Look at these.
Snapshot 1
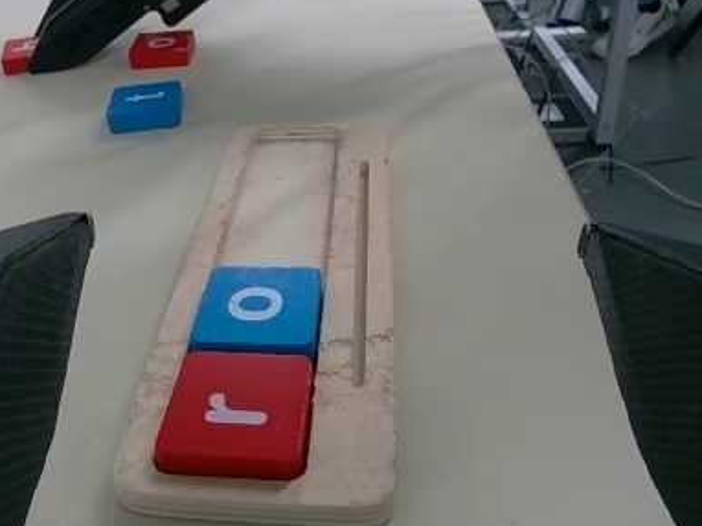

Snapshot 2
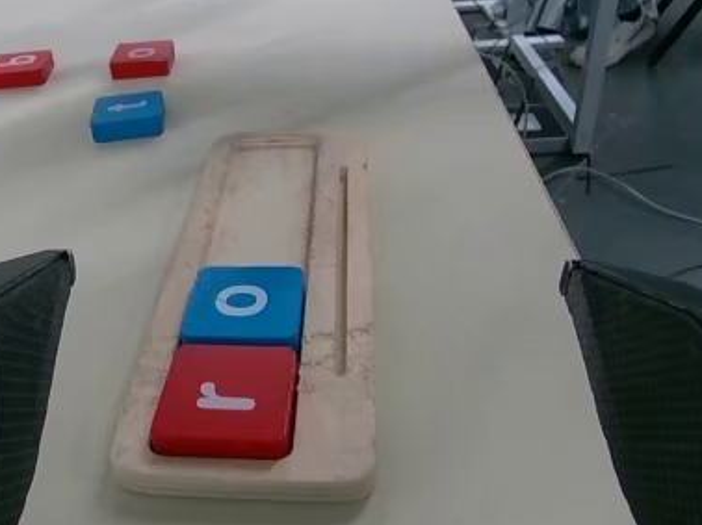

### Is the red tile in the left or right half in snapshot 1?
left

